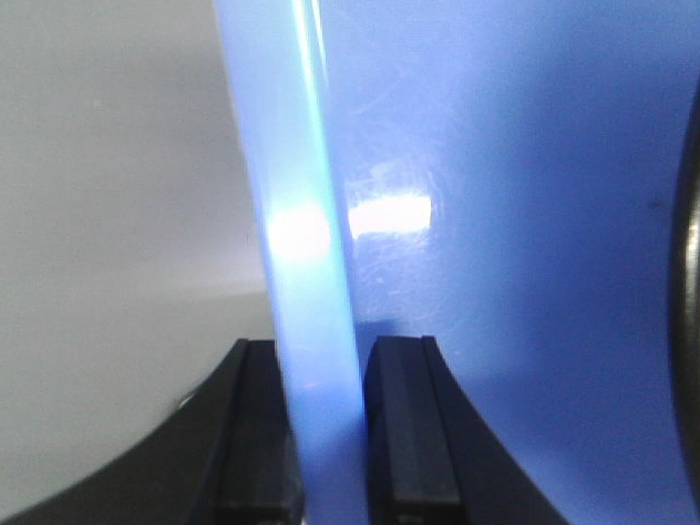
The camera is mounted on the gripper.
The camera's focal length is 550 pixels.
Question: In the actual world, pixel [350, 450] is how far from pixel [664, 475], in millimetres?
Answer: The distance separating pixel [350, 450] and pixel [664, 475] is roughly 120 mm.

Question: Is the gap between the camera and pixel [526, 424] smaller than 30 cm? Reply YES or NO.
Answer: YES

